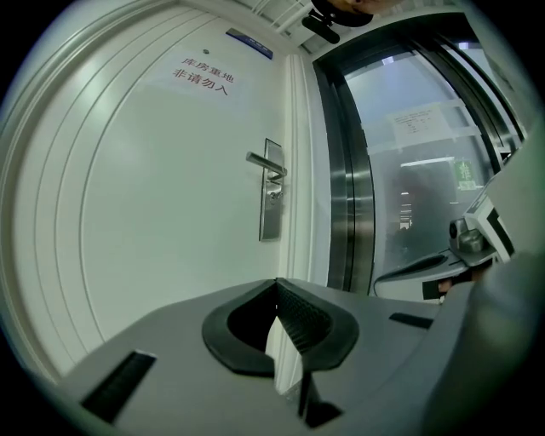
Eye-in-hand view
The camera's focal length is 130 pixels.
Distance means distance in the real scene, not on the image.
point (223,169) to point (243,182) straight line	63 mm
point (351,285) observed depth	571 mm
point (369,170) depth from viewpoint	558 mm
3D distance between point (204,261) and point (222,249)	50 mm
